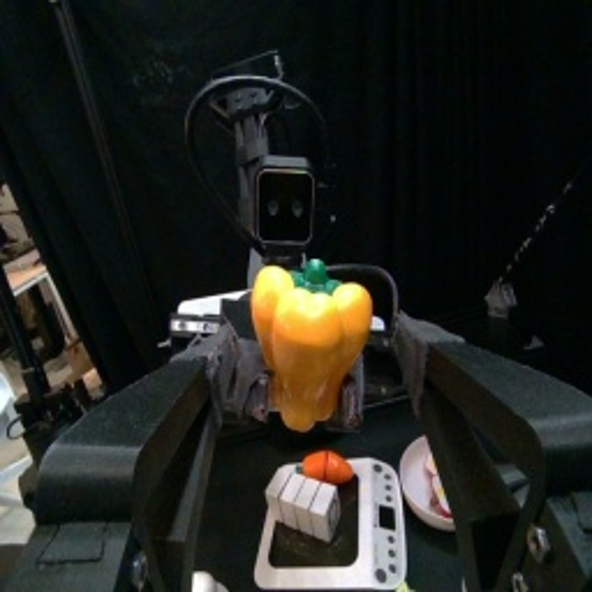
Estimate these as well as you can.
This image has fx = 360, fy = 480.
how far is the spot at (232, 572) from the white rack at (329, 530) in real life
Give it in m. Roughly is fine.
0.14
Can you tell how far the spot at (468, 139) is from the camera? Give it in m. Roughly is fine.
0.71
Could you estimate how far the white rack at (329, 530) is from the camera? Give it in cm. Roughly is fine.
45
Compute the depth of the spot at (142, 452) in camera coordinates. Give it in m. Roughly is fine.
0.07
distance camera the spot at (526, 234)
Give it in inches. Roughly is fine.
27
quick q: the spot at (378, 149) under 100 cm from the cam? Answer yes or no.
yes
